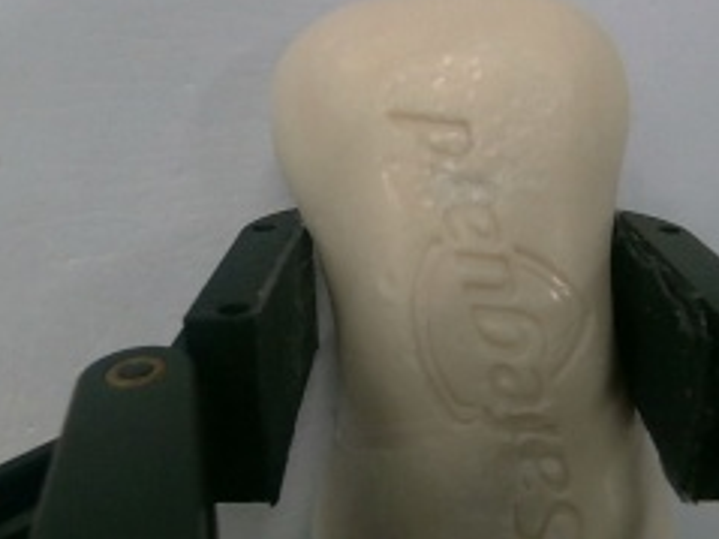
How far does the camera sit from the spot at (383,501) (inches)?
3.2 in.

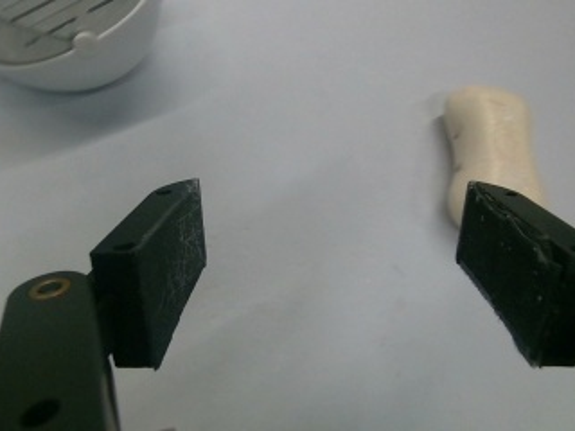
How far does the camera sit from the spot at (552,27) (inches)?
11.5 in.

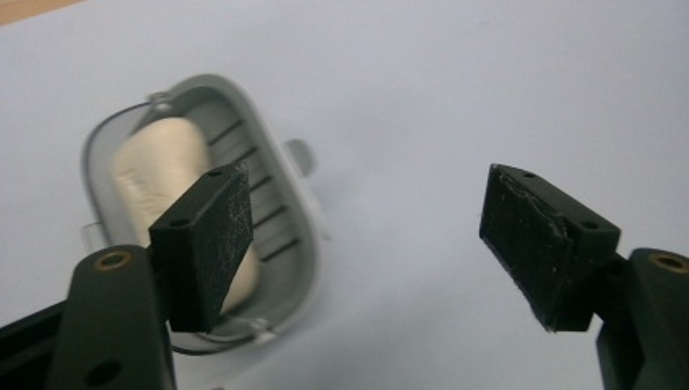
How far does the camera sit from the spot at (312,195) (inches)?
8.5 in.

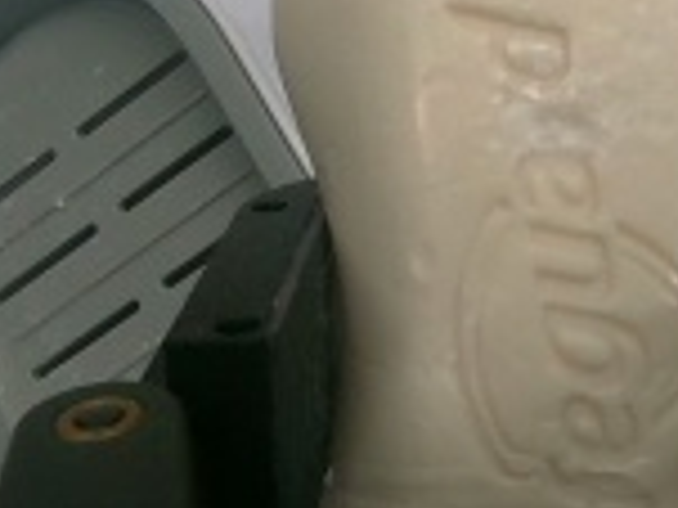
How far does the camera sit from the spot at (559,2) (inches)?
2.9 in.

